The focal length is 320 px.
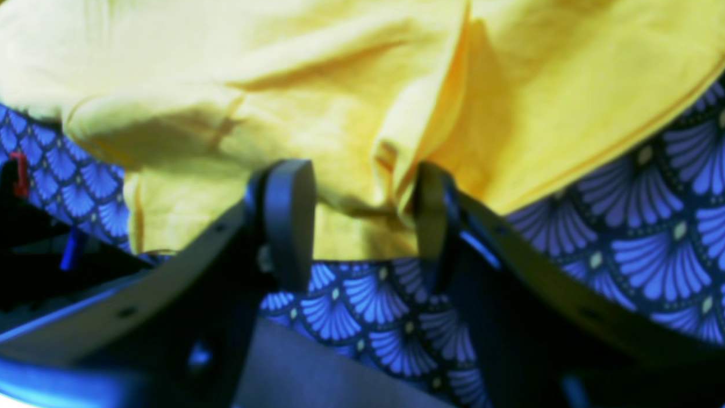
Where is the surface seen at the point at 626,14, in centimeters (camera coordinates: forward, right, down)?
(9.4, 7.9, -5.7)

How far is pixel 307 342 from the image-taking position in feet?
0.557

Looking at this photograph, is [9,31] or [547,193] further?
[9,31]

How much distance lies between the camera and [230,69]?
0.138m

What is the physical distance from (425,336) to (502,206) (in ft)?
0.236

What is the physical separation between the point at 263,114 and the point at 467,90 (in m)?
0.079

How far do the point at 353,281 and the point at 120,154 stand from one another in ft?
0.435

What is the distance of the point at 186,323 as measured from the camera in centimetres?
6.2

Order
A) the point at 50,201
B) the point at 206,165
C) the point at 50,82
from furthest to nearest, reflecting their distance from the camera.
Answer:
the point at 50,201
the point at 50,82
the point at 206,165

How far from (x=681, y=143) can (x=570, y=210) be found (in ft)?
0.128

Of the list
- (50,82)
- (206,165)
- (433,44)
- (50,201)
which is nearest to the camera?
(433,44)

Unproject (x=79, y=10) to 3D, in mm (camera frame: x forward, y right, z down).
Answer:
(170, -154, -105)

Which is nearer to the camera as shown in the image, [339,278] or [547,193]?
[547,193]

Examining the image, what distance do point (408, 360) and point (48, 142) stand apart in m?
0.280

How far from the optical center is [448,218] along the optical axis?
0.082 m

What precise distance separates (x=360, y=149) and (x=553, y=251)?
85 mm

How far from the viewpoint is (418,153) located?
107 mm

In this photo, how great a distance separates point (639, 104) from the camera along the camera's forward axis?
0.312ft

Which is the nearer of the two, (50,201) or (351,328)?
(351,328)

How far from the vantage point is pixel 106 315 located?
0.176 feet

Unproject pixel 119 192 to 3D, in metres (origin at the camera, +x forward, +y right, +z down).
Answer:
(0.204, -0.156, -0.008)

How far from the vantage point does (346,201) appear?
0.125 m

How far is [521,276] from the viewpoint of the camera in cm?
6.3
